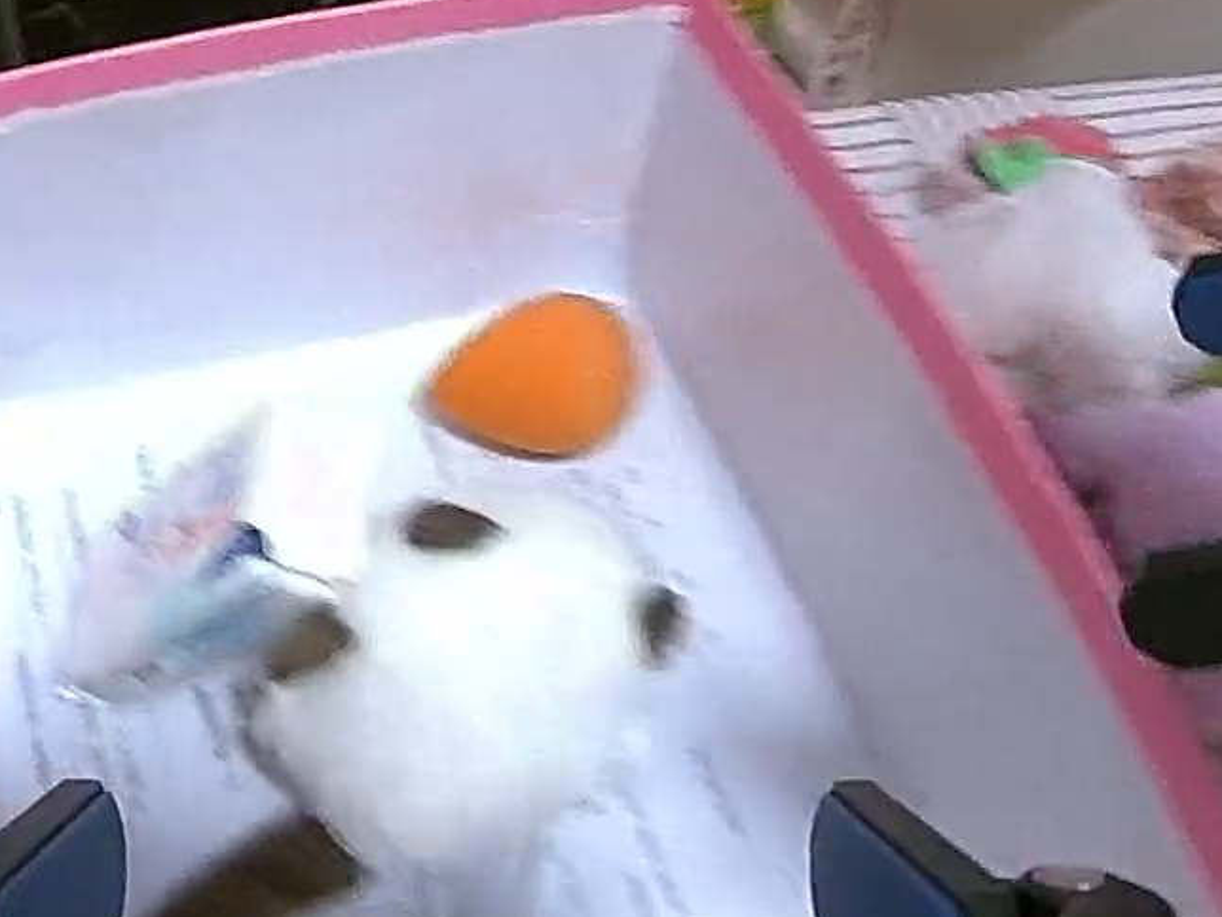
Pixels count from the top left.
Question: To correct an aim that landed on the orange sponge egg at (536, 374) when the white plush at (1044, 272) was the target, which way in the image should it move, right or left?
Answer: Right.

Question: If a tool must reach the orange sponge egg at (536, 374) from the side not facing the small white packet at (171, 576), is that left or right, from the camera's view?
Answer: Right.

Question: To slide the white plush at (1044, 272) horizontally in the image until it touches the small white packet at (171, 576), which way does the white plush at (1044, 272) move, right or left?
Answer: Left.

